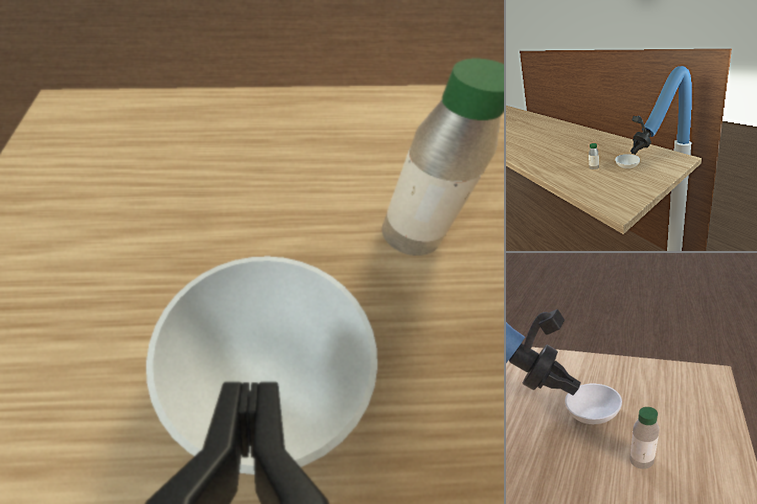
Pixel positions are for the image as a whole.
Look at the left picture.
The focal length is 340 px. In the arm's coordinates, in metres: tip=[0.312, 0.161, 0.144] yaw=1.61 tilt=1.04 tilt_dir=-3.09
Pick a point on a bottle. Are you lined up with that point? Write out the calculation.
Bottle: at (449, 155)
Where the gripper would land, going straight down: (258, 429)
Gap right in the picture ≈ 0.096 m
Gap up in the picture ≈ 0.117 m
Picture right, in the arm's axes = (cos(yaw), sin(yaw)) = (cos(1.61), sin(1.61)) = (-0.039, 0.999)
Picture up, in the arm's axes = (-sin(yaw), cos(yaw)) = (-0.999, -0.039)
Move = gap right × picture right + gap up × picture up = 0.096 × (-0.039, 0.999) + 0.117 × (-0.999, -0.039) = (-0.121, 0.091) m
New position = tip + move = (0.312, 0.161) + (-0.121, 0.091) = (0.191, 0.252) m
Length of the move = √((-0.121)² + 0.091²) = 0.151 m
Lined up (within 0.02 m)? 0.151 ≥ 0.02, so no
